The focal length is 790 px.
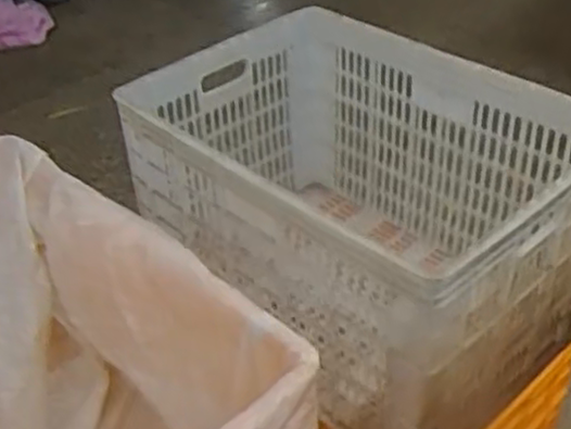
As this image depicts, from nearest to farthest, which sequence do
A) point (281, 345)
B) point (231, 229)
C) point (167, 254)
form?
point (281, 345), point (167, 254), point (231, 229)

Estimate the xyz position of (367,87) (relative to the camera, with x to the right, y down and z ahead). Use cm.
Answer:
(15.9, -24.7, 152.6)

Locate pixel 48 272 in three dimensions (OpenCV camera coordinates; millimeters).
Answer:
(-325, 78, 1087)

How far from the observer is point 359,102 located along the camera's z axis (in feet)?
5.12

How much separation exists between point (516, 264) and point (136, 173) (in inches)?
26.42

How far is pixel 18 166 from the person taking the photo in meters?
1.09

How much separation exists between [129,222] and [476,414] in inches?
23.28

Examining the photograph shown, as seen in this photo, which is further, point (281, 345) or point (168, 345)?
point (168, 345)

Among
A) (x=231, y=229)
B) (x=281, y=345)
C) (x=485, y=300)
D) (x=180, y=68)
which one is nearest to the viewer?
(x=281, y=345)

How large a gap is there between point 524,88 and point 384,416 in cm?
54.2

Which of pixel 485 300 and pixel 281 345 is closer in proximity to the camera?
pixel 281 345

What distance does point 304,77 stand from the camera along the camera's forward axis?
1.61 meters

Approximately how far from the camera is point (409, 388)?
1.06 m

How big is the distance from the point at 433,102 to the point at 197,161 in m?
0.48

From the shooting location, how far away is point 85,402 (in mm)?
1161

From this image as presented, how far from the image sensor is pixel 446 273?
35.10 inches

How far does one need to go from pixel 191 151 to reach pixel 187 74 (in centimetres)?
30.1

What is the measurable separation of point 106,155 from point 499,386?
171.8cm

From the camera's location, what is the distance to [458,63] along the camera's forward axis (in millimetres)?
1311

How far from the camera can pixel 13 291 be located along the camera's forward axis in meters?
1.05

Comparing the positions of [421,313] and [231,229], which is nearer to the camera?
[421,313]

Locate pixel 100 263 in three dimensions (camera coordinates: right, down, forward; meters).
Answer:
(-0.235, 0.062, 1.009)

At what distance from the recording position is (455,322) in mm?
1001
